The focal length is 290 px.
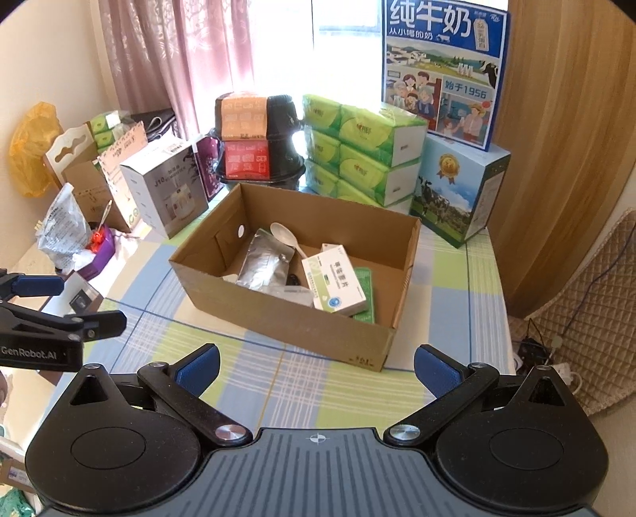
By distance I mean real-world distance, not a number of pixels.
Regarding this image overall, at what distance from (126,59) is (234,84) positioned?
811mm

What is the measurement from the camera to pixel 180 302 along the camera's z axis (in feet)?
1.660

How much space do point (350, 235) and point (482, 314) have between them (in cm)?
27.7

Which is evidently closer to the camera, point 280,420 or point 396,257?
point 280,420

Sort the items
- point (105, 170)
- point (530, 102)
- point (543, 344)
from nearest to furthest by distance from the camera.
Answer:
1. point (530, 102)
2. point (543, 344)
3. point (105, 170)

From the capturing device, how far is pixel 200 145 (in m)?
0.584

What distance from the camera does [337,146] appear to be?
0.541 meters

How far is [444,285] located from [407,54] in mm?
430

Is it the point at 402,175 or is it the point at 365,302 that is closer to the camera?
the point at 365,302

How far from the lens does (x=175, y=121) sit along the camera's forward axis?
135.6cm

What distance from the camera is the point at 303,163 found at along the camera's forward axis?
623 mm

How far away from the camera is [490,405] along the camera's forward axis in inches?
3.02

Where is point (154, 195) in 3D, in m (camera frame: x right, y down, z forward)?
(-0.334, -0.163, 0.524)

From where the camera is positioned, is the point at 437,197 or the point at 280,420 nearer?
the point at 280,420

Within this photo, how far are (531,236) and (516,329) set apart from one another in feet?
0.985

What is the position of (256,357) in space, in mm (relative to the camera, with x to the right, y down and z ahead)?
(-95, 127, 439)

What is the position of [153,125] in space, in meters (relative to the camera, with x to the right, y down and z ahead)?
(-0.846, -0.766, 1.216)

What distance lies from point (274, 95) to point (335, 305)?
0.405 metres

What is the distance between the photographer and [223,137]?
1.768ft

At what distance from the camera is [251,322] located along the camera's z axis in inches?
17.30

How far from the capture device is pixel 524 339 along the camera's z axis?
734 millimetres

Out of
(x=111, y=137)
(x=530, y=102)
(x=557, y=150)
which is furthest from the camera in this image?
(x=111, y=137)

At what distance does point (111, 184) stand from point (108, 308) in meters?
0.770
